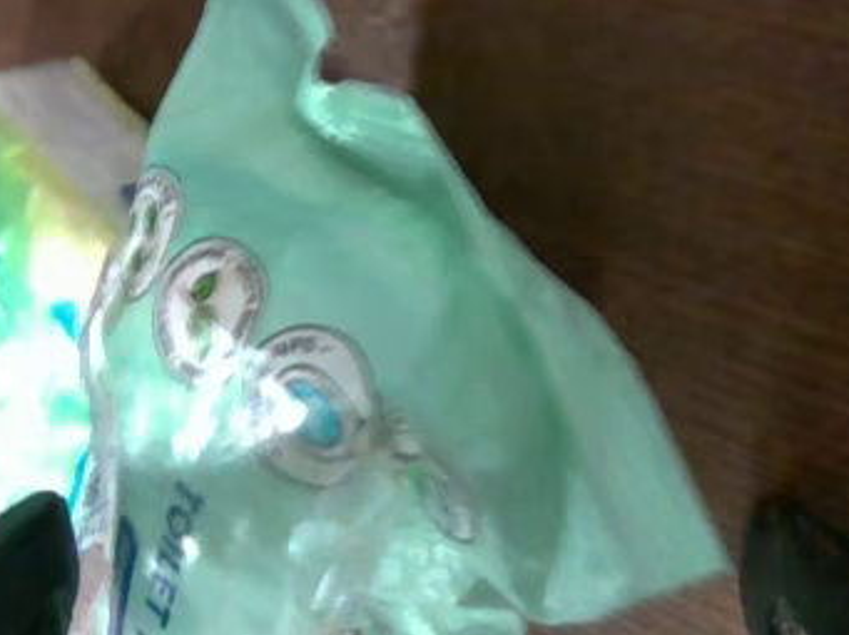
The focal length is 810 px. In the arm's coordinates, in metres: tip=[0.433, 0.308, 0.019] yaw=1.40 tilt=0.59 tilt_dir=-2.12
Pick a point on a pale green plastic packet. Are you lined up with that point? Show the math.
Pale green plastic packet: at (404, 484)
Spot straight below the gripper: (399, 540)
Error right in the image ≈ 0.012 m
Error up in the image ≈ 0.019 m
Image right, in the arm's axes = (cos(yaw), sin(yaw)) = (cos(1.40), sin(1.40)) = (0.170, 0.985)
Image up, in the arm's axes = (-sin(yaw), cos(yaw)) = (-0.985, 0.170)
Move = error right * image right + error up * image up = 0.012 * (0.170, 0.985) + 0.019 * (-0.985, 0.170) = (-0.017, 0.015) m
Goal = tip + move = (0.433, 0.308) + (-0.017, 0.015) = (0.416, 0.323) m
Distance to move = sqrt((-0.017)^2 + 0.015^2) = 0.023 m
Lined up (within 0.02 m)? 0.023 >= 0.02, so no
